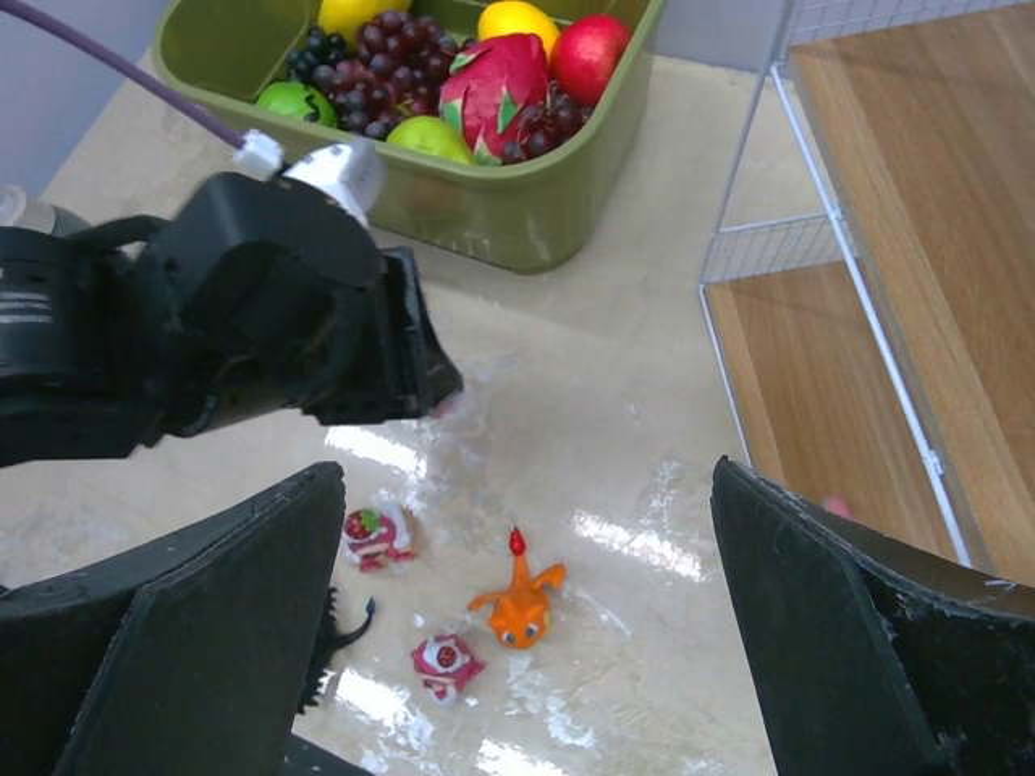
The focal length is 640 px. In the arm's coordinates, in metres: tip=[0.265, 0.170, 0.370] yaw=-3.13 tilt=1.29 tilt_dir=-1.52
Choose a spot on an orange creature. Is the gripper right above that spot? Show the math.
Orange creature: pixel (519, 621)
Going straight down, the gripper lands at: (589, 609)
Offset right in the picture: about -0.045 m
Offset up in the picture: about -0.012 m
Picture right, in the arm's axes = (cos(yaw), sin(yaw)) = (cos(-3.13), sin(-3.13)) = (-1.000, -0.012)
Picture up, in the arm's axes = (-sin(yaw), cos(yaw)) = (0.012, -1.000)
Move = offset right * picture right + offset up * picture up = -0.045 * (-1.000, -0.012) + (-0.012) * (0.012, -1.000) = (0.045, 0.013) m
New position = tip + move = (0.265, 0.170) + (0.045, 0.013) = (0.310, 0.183) m
Length of the move = sqrt(0.045^2 + 0.013^2) = 0.047 m
Lined up (within 0.02 m)? 0.047 >= 0.02, so no
